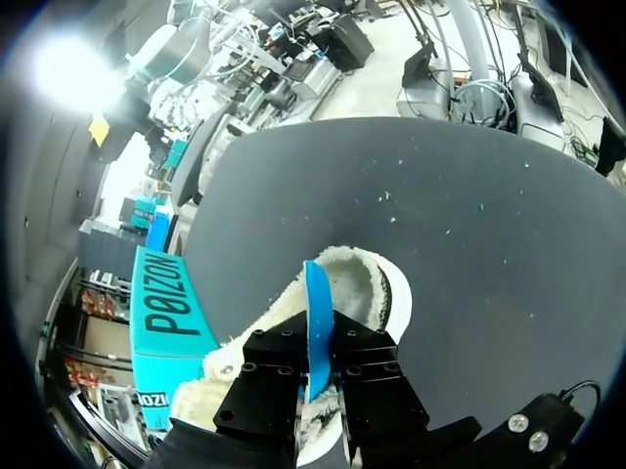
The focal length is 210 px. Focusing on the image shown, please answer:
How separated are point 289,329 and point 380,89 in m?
1.699

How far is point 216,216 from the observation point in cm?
41.9

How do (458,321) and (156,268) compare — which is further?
(156,268)

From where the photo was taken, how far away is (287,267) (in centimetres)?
23.4

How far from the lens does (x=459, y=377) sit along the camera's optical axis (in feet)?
0.324

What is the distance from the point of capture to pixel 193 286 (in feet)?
1.383

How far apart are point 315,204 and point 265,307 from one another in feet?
0.453

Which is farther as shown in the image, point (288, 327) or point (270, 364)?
point (288, 327)

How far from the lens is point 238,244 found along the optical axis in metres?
0.322

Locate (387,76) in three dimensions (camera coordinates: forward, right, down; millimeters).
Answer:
(1203, 551, -1318)

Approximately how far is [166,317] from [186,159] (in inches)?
60.79

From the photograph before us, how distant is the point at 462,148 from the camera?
0.458 ft

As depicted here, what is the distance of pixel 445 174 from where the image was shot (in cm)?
14.6

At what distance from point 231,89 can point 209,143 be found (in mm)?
3082

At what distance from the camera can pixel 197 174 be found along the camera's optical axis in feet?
3.204

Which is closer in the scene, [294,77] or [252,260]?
[252,260]

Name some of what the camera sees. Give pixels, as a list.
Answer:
- thin blue insole (315,287)
- shoe (371,278)

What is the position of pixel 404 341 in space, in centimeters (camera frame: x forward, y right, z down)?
(13.5, 6.5, 7.7)
